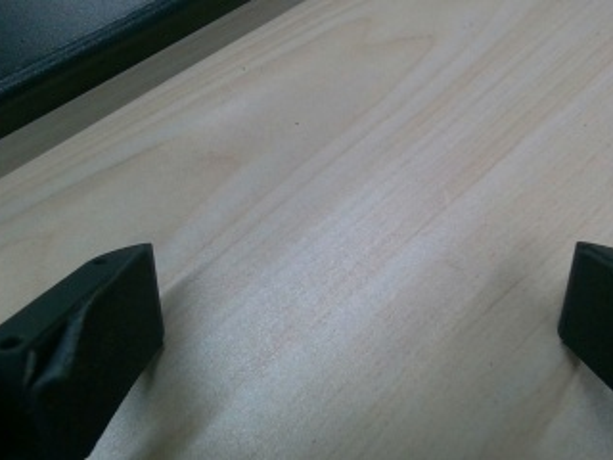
what is distance between the surface at x=165, y=292 and the surface at x=604, y=257
about 0.106 m
camera distance: the surface at x=165, y=292 less than the surface at x=510, y=94? Yes or no?
yes
Relative to the camera, is the surface at x=244, y=202 nearer than the surface at x=604, y=257? Yes or no?
no
